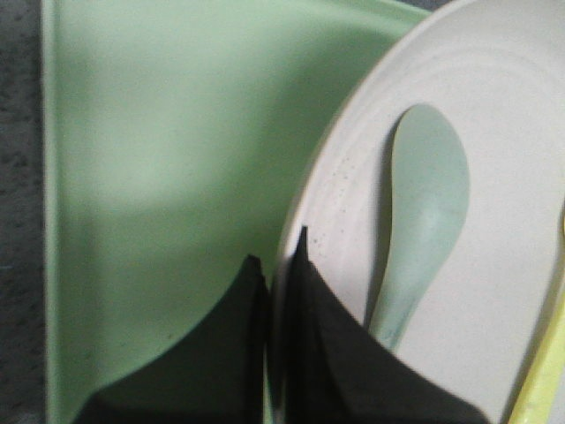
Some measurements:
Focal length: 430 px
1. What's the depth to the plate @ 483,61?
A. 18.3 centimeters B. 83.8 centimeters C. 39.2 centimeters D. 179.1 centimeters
A
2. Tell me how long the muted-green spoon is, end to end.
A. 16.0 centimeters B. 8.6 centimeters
B
